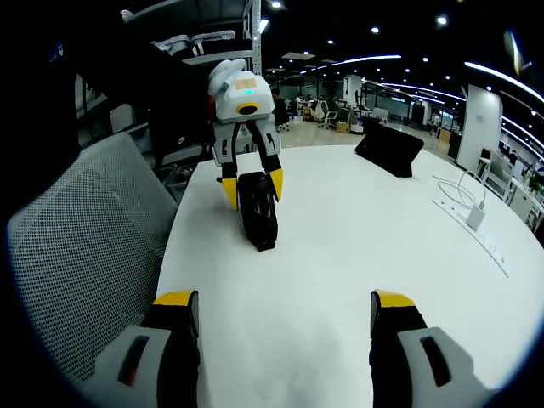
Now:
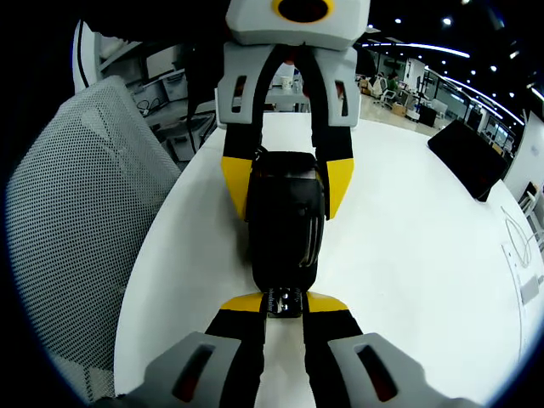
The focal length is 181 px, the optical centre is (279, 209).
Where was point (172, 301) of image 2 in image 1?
[199, 264]
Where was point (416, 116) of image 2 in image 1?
[360, 129]
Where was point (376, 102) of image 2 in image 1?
[321, 125]
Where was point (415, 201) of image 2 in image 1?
[339, 187]
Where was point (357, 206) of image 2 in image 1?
[298, 197]
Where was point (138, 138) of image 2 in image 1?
[149, 178]
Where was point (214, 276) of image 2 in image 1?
[223, 245]
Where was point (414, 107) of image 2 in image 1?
[357, 121]
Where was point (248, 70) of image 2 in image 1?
[227, 136]
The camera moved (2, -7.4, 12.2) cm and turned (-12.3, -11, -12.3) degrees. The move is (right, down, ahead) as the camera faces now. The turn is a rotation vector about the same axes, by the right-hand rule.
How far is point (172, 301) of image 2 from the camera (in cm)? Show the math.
In image 1: (199, 264)
Lens distortion: too large to triangulate
Depth: about 12.0 cm
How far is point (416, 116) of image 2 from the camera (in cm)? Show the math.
In image 1: (360, 129)
Lens distortion: too large to triangulate
Depth: about 307.0 cm
